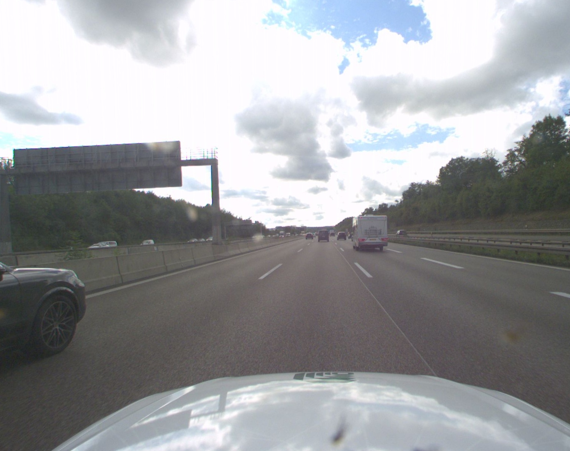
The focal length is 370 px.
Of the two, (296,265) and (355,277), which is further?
(296,265)

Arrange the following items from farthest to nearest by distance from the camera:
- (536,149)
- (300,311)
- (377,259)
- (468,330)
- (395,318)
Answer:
(536,149)
(377,259)
(300,311)
(395,318)
(468,330)

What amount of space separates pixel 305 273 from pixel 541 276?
25.4 feet

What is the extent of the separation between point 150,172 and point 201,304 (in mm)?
27702

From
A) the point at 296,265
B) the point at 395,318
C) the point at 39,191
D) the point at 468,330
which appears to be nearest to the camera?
the point at 468,330

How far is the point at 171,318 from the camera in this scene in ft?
22.6

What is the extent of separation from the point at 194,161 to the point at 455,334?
29922 millimetres

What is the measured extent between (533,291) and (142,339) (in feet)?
28.1

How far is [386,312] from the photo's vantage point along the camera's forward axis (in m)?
6.78

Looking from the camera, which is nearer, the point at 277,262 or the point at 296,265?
the point at 296,265

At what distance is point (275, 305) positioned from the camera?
7841 millimetres

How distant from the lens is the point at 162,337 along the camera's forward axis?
566 centimetres

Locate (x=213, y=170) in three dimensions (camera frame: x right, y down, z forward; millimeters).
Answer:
(-6009, -4530, 32226)

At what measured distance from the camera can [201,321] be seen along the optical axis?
21.6ft

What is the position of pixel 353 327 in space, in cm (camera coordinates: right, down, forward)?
(111, 160, 577)

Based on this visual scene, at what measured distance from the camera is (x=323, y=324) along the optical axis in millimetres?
6058

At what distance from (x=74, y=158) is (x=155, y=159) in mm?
7094

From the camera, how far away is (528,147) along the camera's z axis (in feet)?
211

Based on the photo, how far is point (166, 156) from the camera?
33551 millimetres

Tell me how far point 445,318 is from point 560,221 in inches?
1782

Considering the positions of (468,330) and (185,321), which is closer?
(468,330)

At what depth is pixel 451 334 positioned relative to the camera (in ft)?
16.7

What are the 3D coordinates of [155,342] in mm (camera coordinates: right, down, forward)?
(-1814, 1640, 5396)
